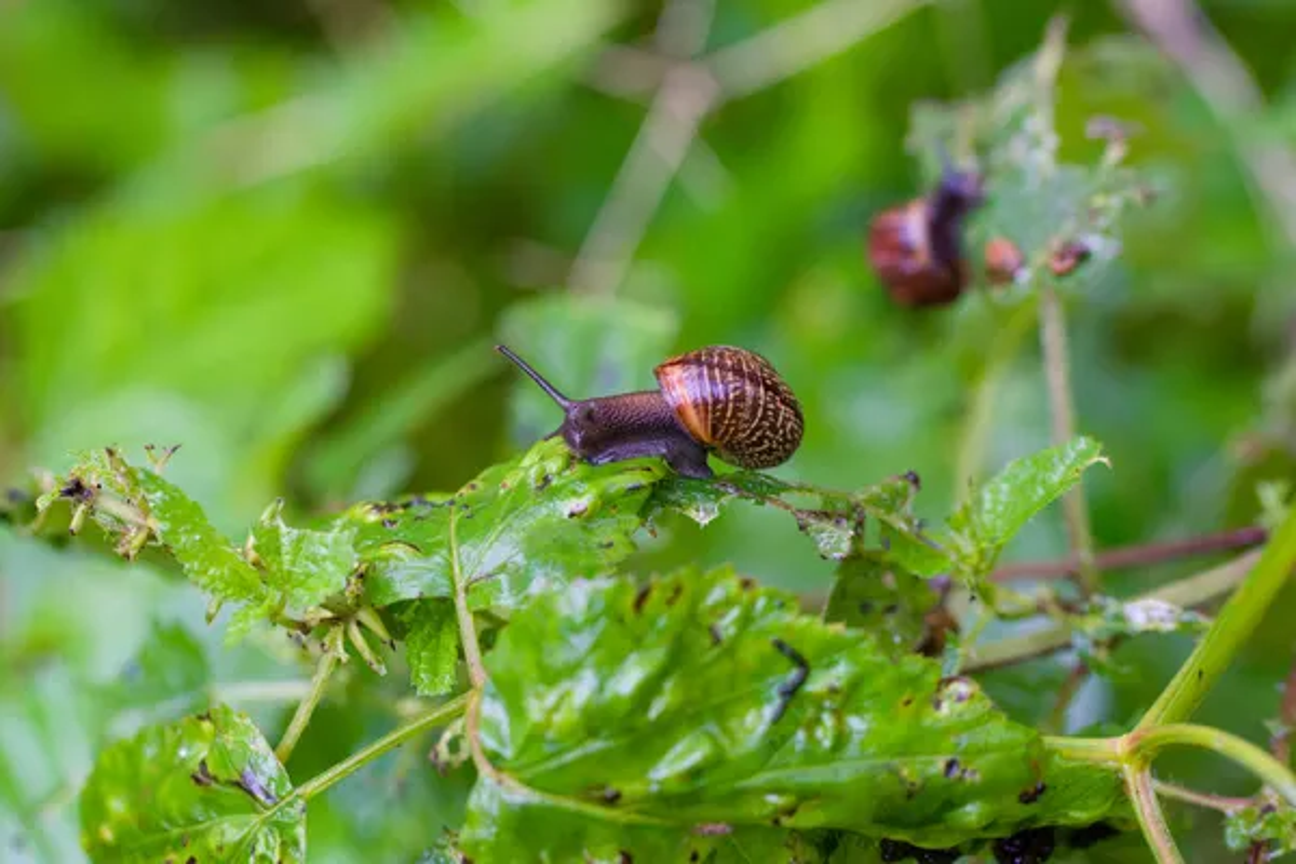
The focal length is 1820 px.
Depth to the serrated leaf at (504, 530), please. No need to be exact. Tell me briefly. Close to 199 millimeters.
Planning a pinch grasp on the brown garden snail at (687, 413): how wide is it? No need to be exact. Tell me briefly. Best guess: 16 millimeters.
If you measured the brown garden snail at (687, 413) with a tape, what would you get along its longest side? No need to be exact. Answer in a sentence. My estimate is 39 millimeters.
So how long's the snail shell at (733, 405)? No need to be exact. Tell me briefly. Probably 20 millimeters.
